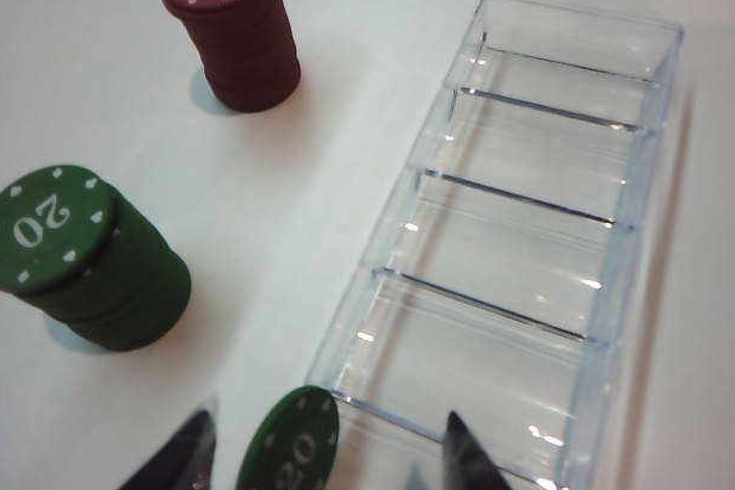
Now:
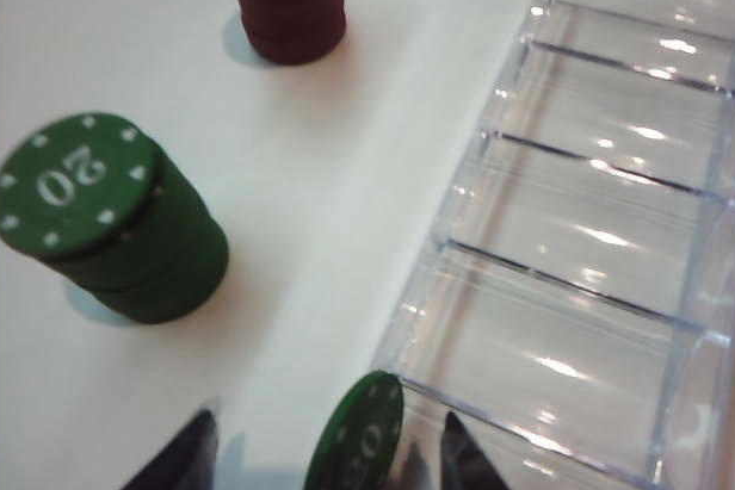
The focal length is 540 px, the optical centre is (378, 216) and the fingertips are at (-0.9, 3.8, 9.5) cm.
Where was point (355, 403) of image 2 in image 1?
[282, 413]
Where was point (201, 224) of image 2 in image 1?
[161, 260]
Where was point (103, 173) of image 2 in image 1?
[68, 218]
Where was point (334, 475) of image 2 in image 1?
[265, 477]
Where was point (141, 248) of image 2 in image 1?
[102, 282]
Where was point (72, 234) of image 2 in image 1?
[40, 272]
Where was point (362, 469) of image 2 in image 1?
[295, 473]
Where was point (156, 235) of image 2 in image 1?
[116, 270]
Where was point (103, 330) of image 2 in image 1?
[78, 359]
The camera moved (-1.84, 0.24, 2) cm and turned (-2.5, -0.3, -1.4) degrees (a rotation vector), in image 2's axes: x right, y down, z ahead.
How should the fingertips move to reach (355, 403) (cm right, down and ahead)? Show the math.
Same point in image 1: (282, 413)
Lens distortion: small
Without the rotation = (282, 413) rotated by (2.5, 0.3, 1.4) degrees = (282, 384)
Shift in x = 282 - 355 = -73 px
Pixels from centre = 282 - 378 = -96 px
Depth = (focal length * move right - pixels from centre * move ahead) / shift = (540 * (-1.84) - (-96) * 2) / (-73) = (-993.6 - (-192)) / (-73) = -801.6 / (-73) = 11.0 cm
Right of the camera = (x - centre x) * depth / focal length = (355 - 378) * 11.0 / 540 = -0.5 cm
Down from the camera = (y - centre y) * depth / focal length = (403 - 216) * 11.0 / 540 = 3.8 cm
Offset = (right, down, depth) - fingertips = (-0.5, 3.8, 11.0) - (-0.9, 3.8, 9.5) = (0.4, 0.0, 1.5) cm
Would the fingertips close on that exact spot? maybe
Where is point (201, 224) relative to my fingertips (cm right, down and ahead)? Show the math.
Same point in image 1: (161, 260)
Lens distortion: small
Without the rotation = (161, 260) rotated by (2.5, 0.3, 1.4) degrees = (164, 231)
Shift in x = 164 - 201 = -37 px
Pixels from centre = 164 - 378 = -214 px
Depth = (focal length * move right - pixels from centre * move ahead) / shift = (540 * (-1.84) - (-214) * 2) / (-37) = (-993.6 - (-428)) / (-37) = -565.6 / (-37) = 15.3 cm
Right of the camera = (x - centre x) * depth / focal length = (201 - 378) * 15.3 / 540 = -5.0 cm
Down from the camera = (y - centre y) * depth / focal length = (224 - 216) * 15.3 / 540 = 0.2 cm
Offset = (right, down, depth) - fingertips = (-5.0, 0.2, 15.3) - (-0.9, 3.8, 9.5) = (-4.1, -3.6, 5.8) cm
Would the fingertips close on that exact spot? no
